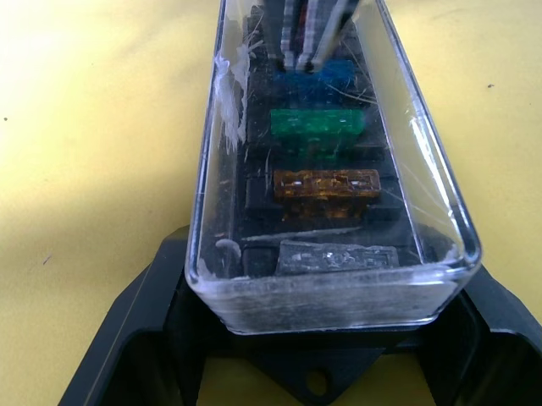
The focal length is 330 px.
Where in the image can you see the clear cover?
(338, 194)

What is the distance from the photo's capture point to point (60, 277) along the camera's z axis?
0.294 feet

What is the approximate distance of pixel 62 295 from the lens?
0.087 m

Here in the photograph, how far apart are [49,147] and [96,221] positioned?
0.129ft

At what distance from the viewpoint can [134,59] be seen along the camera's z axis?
0.140 m

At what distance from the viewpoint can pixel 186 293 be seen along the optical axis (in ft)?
0.203

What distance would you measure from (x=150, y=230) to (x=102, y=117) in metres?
0.054

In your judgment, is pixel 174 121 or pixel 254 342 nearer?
pixel 254 342

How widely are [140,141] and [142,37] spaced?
0.208 feet

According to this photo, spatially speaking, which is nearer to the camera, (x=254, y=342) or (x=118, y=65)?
(x=254, y=342)

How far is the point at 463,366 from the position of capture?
0.061m

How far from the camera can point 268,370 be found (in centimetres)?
6.7

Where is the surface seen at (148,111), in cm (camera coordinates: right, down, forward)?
(-4.5, -3.3, 12.3)

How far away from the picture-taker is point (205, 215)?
0.194 feet

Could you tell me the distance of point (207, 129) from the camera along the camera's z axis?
7.2 centimetres

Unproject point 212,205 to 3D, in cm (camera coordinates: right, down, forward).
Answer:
(-1.1, 0.1, 6.2)

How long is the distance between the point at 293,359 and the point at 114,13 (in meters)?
0.172

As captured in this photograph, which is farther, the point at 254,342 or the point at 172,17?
the point at 172,17
